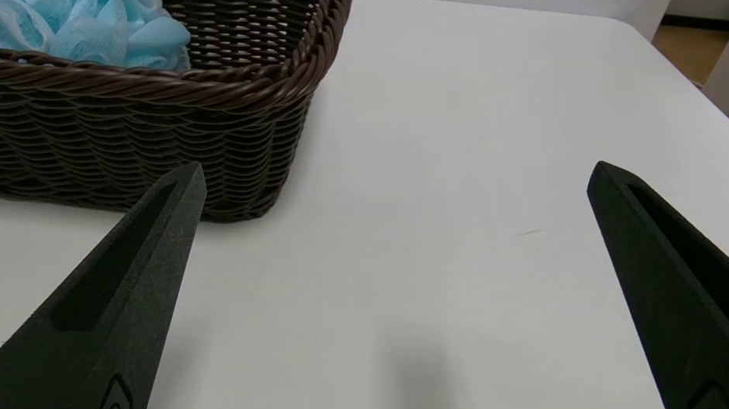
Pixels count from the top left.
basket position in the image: x=82, y=127
